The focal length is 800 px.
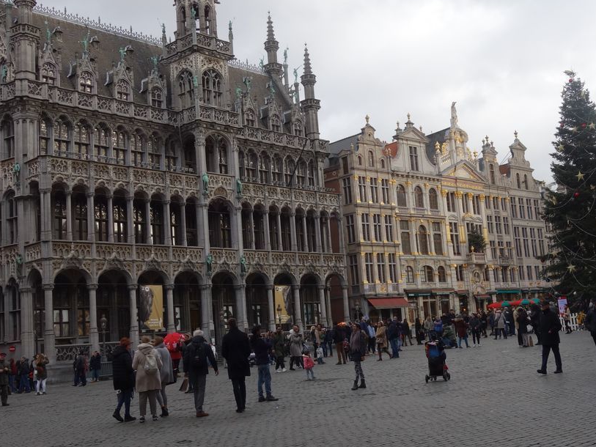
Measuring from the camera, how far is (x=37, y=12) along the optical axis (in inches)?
2045

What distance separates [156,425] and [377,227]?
50.3 m

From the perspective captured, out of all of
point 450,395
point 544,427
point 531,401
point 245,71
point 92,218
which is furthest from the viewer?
point 245,71

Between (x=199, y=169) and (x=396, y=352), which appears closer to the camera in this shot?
(x=396, y=352)

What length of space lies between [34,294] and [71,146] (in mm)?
8962

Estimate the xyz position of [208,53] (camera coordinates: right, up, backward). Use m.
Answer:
(-6.07, 11.56, -54.60)

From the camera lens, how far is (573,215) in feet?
145

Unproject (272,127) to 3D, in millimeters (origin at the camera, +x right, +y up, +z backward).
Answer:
(-1916, 7200, -60161)

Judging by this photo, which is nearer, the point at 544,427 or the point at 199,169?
the point at 544,427

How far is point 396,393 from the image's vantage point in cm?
1877

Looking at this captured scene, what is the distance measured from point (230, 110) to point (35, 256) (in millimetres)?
17455

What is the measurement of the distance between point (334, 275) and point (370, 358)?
2401cm

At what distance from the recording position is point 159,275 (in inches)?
1966

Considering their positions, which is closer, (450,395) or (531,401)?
(531,401)

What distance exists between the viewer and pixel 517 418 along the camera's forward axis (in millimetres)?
12552

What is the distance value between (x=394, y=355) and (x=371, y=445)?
79.2 feet

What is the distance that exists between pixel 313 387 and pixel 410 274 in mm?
45547

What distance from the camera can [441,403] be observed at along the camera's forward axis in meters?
15.7

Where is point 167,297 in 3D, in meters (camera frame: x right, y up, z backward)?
(-7.80, -4.45, -48.71)

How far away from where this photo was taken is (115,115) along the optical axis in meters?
49.9

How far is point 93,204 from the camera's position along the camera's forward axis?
46.5m

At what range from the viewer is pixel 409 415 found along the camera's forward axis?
1432 cm

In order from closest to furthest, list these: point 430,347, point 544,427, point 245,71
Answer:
point 544,427, point 430,347, point 245,71
